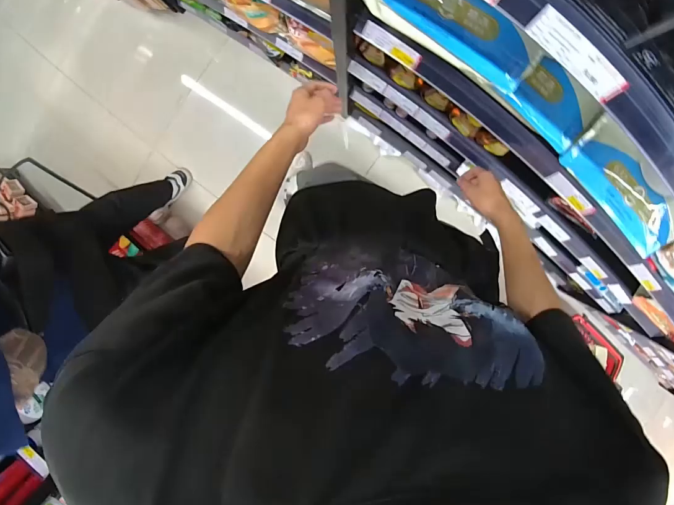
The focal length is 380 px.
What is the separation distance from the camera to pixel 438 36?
0.41m

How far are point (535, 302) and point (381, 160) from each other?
40.11 inches

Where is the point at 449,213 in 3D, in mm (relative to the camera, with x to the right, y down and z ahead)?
(431, -145, 1413)

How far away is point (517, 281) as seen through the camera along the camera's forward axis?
19.99 inches

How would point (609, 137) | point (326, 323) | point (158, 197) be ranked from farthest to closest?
point (158, 197)
point (609, 137)
point (326, 323)

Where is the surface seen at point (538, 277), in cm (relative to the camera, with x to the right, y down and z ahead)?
(28.0, 4.1, 48.0)

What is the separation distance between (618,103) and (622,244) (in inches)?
15.24

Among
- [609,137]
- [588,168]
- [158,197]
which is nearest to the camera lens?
[609,137]

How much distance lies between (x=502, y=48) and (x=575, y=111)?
0.14 metres

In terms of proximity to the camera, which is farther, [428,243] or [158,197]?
[158,197]

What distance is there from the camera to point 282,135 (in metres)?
0.51

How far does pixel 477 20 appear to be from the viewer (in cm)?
38.5

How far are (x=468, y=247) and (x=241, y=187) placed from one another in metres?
0.34

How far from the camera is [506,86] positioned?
40.2 centimetres

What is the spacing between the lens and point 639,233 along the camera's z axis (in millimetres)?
472

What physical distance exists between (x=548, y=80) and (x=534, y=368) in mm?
375

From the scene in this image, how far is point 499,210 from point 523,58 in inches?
10.17

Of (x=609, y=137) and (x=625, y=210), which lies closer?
(x=609, y=137)

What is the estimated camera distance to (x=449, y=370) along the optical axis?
247 mm

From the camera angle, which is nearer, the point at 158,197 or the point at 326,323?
the point at 326,323

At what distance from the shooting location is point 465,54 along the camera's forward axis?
0.41 meters

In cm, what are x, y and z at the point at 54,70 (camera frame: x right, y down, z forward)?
(-145.2, -88.0, 137.9)

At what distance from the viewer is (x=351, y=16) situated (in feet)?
1.58
